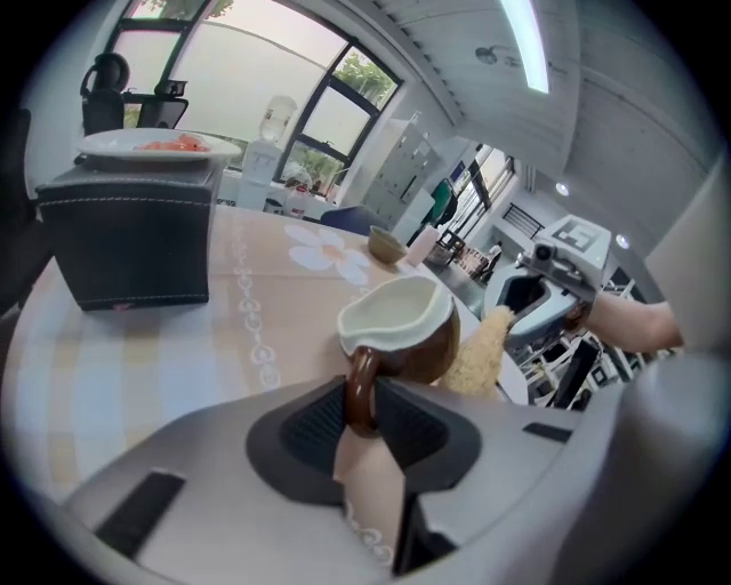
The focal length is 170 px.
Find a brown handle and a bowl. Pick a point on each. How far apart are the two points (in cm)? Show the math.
Brown handle: pixel (359, 386), depth: about 9.9 cm
Bowl: pixel (384, 247), depth: about 37.4 cm
Gap in the image plane: about 16.6 cm
Depth gap = 37.4 - 9.9 = 27.5 cm
Total distance = sqrt(gap in the image plane^2 + depth gap^2) = sqrt(16.6^2 + 27.5^2) = 32.1 cm
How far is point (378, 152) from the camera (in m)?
1.84
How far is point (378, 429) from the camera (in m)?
0.10
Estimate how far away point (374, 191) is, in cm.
203.4
